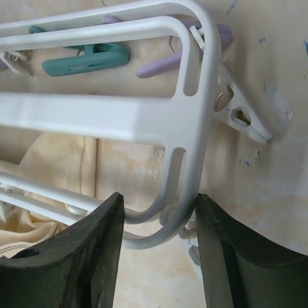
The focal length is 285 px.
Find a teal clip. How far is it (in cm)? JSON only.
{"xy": [83, 60], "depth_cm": 20.2}
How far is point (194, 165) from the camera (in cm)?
13.9
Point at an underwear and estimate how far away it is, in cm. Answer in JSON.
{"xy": [54, 165], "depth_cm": 22.8}
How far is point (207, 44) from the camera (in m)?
0.140
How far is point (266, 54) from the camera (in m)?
0.156
